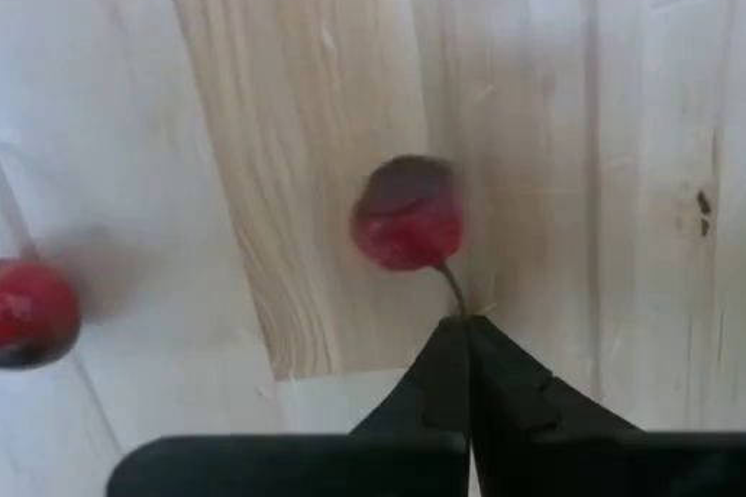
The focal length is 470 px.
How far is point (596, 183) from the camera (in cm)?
9.8
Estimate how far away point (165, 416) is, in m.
0.115
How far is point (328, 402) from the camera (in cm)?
11.4
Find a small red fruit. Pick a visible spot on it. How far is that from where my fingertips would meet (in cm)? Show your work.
Where the fingertips would meet: pixel (463, 334), depth ≈ 10.9 cm
Small red fruit: pixel (15, 299), depth ≈ 8.6 cm
Forward = object depth - fingertip depth = 8.6 - 10.9 = -2.3 cm
Right of the fingertips ≈ -8.5 cm
Down from the fingertips ≈ -1.0 cm
Distance = √(forward² + right² + down²) = √((-2.3)² + (-8.5)² + (-1.0)²) = 8.9 cm
